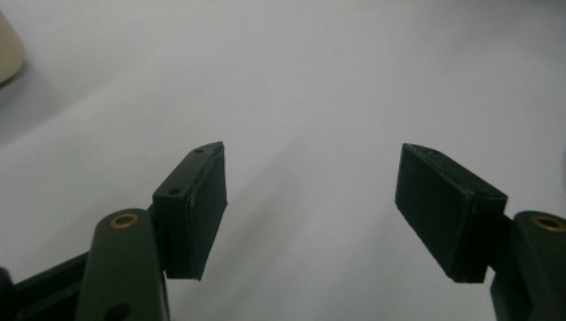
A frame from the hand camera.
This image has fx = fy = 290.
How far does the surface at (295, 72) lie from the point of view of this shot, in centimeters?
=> 20.4 centimeters.
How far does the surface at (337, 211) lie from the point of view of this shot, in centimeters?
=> 16.4 centimeters.
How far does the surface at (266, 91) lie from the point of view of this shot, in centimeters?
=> 19.2 centimeters.
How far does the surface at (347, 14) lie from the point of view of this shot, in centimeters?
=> 24.4 centimeters.
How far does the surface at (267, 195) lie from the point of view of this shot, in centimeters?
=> 16.1 centimeters.
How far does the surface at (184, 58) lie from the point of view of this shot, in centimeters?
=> 19.3 centimeters.
